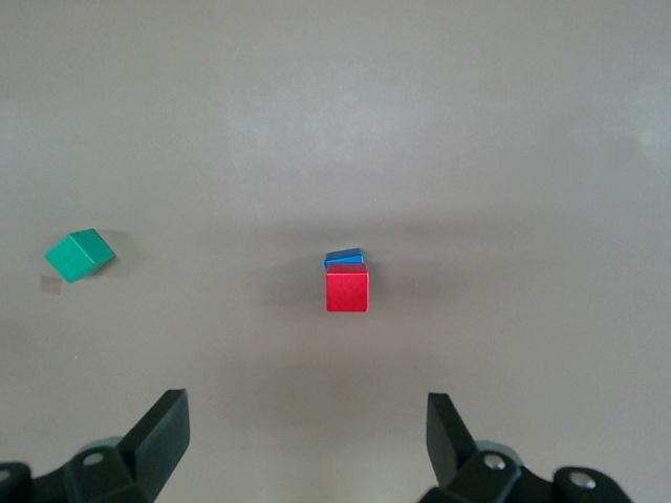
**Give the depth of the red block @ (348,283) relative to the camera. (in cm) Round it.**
About 47 cm.

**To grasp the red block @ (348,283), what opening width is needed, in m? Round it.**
About 0.05 m.

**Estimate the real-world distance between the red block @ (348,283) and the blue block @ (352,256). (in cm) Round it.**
About 6 cm.

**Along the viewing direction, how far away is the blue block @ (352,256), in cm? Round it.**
About 53 cm.

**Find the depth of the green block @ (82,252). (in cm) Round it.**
About 52 cm.

